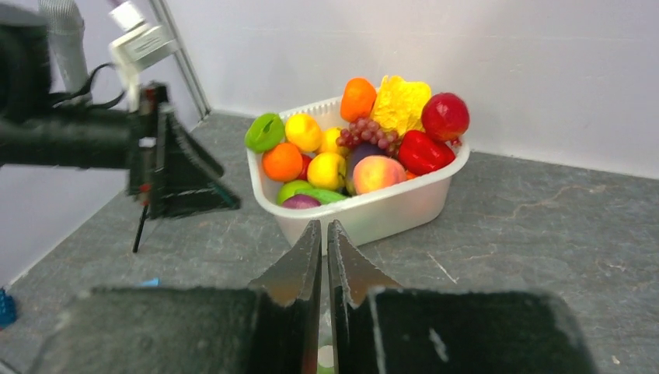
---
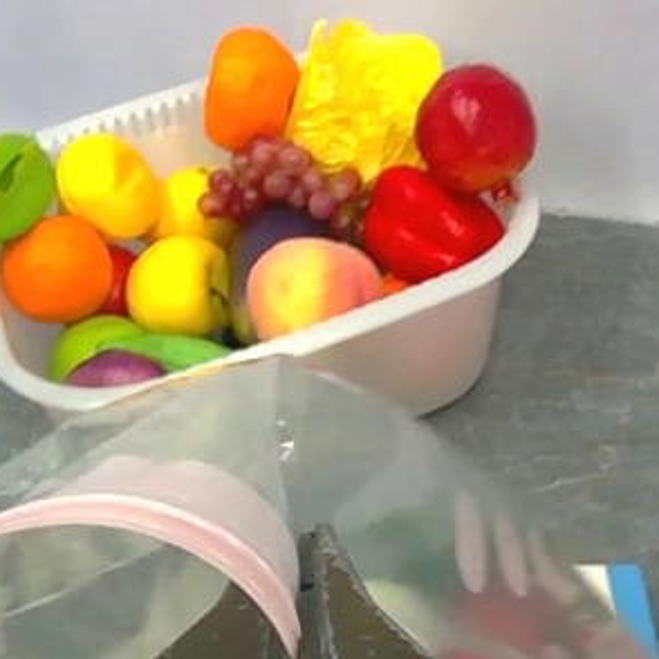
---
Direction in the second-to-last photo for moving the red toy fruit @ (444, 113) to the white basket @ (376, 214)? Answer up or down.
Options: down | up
down
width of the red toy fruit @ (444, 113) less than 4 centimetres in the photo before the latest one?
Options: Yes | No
No
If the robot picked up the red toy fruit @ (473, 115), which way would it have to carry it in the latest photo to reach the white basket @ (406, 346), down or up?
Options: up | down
down
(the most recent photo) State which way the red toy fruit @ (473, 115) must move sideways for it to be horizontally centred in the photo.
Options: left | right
left
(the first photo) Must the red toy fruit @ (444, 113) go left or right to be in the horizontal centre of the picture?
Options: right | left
left
